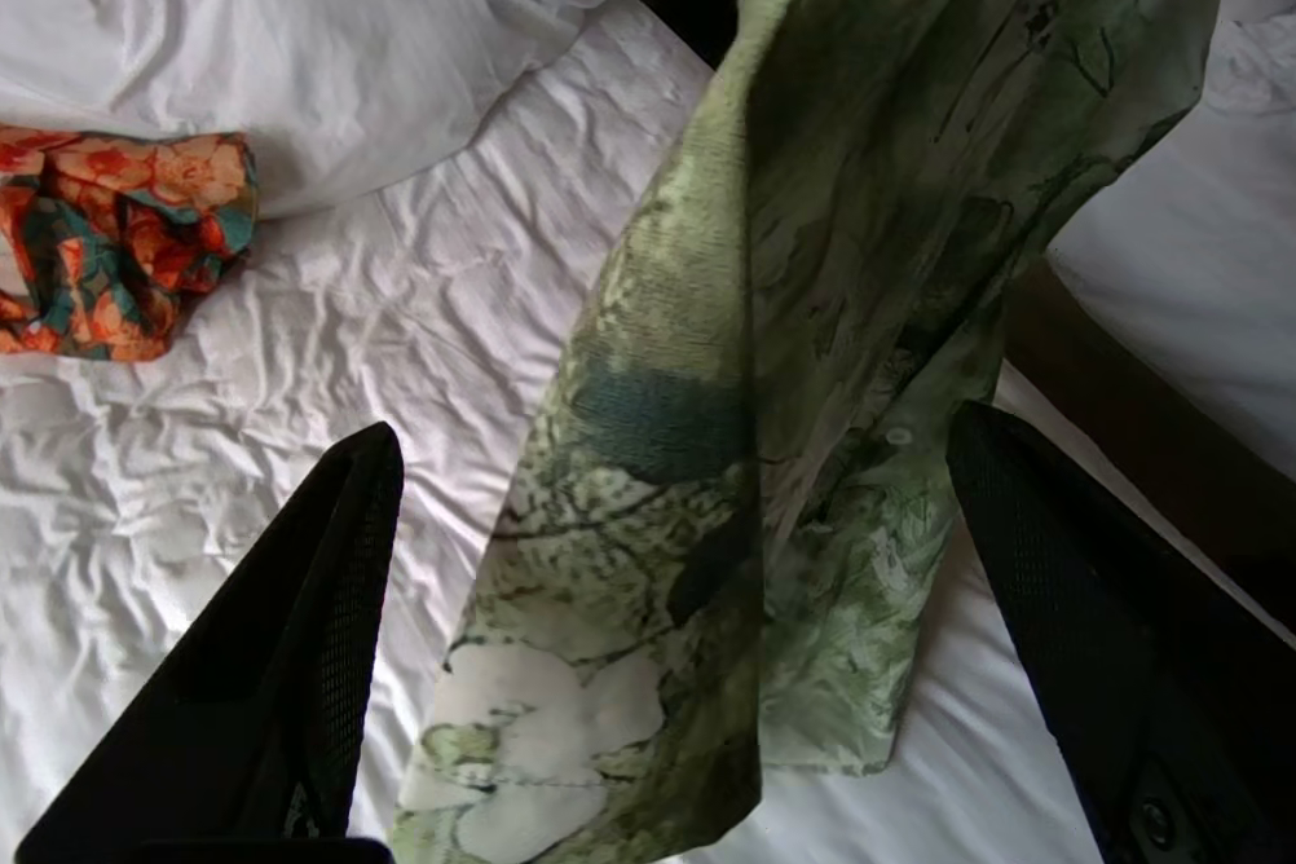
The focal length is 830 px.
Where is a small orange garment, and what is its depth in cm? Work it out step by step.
Location: (22, 241)
Endpoints: (16, 350), (31, 129)
Size in pixels = √((31 - 16)² + (350 - 129)²) = 222 px
Physical size ≈ 21.3 cm
Distance from the camera = focal length × physical size / size in pixels = 830 × 21.3 / 222 = 79.6 cm
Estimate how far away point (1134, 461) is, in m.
1.37
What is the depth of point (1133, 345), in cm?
126.4
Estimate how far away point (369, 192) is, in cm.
94.4
